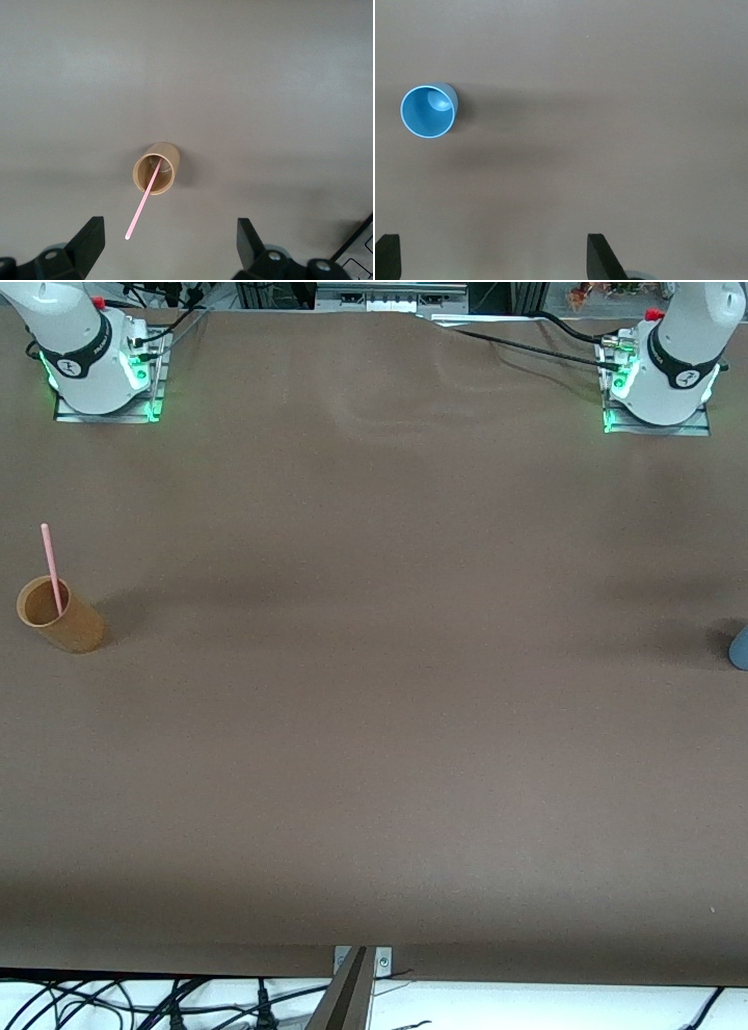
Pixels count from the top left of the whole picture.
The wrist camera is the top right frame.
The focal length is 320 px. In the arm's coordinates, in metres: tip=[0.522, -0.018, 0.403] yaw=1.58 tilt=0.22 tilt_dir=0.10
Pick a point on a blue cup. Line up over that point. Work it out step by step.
Blue cup: at (428, 111)
Where the gripper would land: (503, 86)
Error right in the image ≈ -0.129 m
Error up in the image ≈ -0.036 m
Image right, in the arm's axes = (cos(yaw), sin(yaw)) = (cos(1.58), sin(1.58)) = (-0.009, 1.000)
Image up, in the arm's axes = (-sin(yaw), cos(yaw)) = (-1.000, -0.009)
Move = error right · image right + error up · image up = -0.129 · (-0.009, 1.000) + (-0.036) · (-1.000, -0.009) = (0.037, -0.129) m
Goal = tip + move = (0.522, -0.018) + (0.037, -0.129) = (0.559, -0.147) m
Length of the move = √(0.037² + (-0.129)²) = 0.134 m
Lined up already (within 0.02 m)? 0.134 ≥ 0.02, so no
